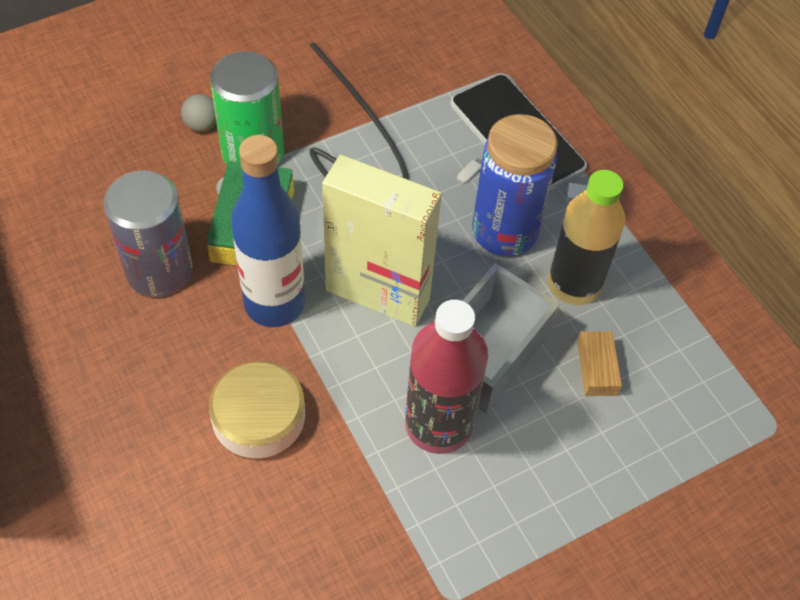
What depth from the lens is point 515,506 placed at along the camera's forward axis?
995mm

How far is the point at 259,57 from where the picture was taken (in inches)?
43.45

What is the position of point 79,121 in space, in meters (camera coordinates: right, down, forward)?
(-0.346, -0.192, 1.210)

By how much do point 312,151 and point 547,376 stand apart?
351 millimetres

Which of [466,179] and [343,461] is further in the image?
[466,179]

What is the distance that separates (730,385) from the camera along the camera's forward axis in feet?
3.505

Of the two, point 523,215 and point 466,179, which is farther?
point 466,179

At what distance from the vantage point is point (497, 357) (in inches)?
42.18

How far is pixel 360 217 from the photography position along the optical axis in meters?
0.978

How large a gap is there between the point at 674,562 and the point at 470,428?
21.1 centimetres

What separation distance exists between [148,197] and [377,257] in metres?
0.213

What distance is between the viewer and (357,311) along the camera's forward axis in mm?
1096

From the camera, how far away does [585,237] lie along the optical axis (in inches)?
39.99

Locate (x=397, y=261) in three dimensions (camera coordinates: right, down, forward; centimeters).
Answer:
(-0.2, -3.5, 100.9)

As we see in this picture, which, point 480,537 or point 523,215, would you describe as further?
point 523,215

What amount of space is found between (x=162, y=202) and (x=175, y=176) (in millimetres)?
176

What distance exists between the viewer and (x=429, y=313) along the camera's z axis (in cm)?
109.8

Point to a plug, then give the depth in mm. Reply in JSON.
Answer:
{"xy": [469, 171], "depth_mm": 1187}
